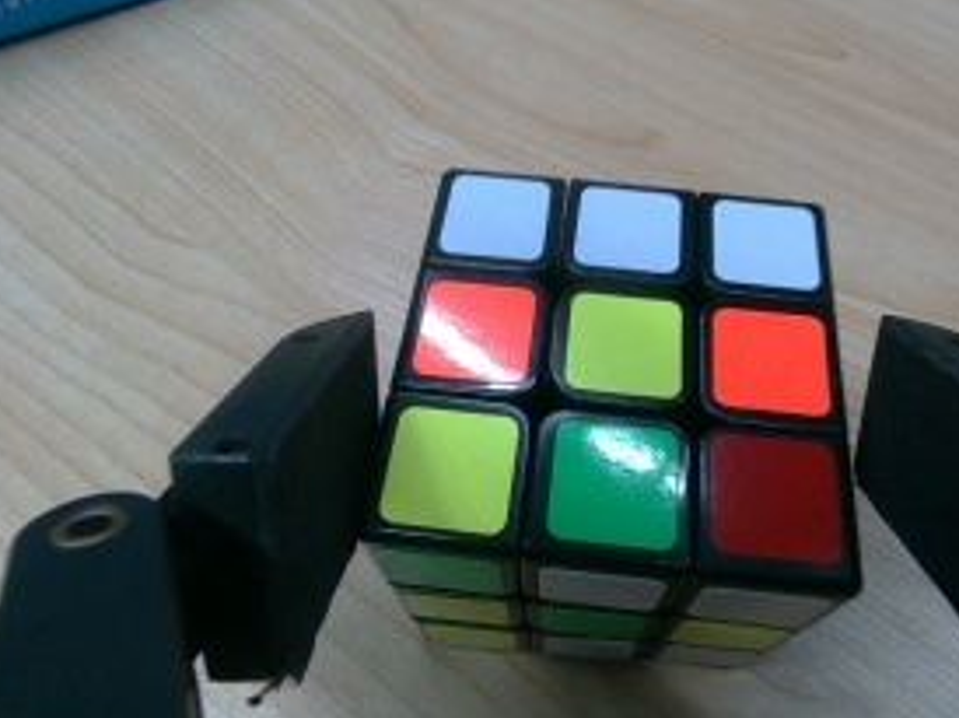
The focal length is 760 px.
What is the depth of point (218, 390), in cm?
15.4
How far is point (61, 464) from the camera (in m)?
0.145
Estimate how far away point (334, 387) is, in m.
0.079
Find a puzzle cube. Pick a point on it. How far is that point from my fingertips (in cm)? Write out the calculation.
Where the fingertips would meet: at (604, 376), depth ≈ 11.2 cm
Puzzle cube: at (610, 520), depth ≈ 7.6 cm
Ahead = object depth - fingertip depth = 7.6 - 11.2 = -3.6 cm
Right of the fingertips ≈ -0.2 cm
Down from the fingertips ≈ 1.2 cm
Total distance = sqrt(ahead^2 + right^2 + down^2) = sqrt((-3.6)^2 + (-0.2)^2 + 1.2^2) = 3.8 cm
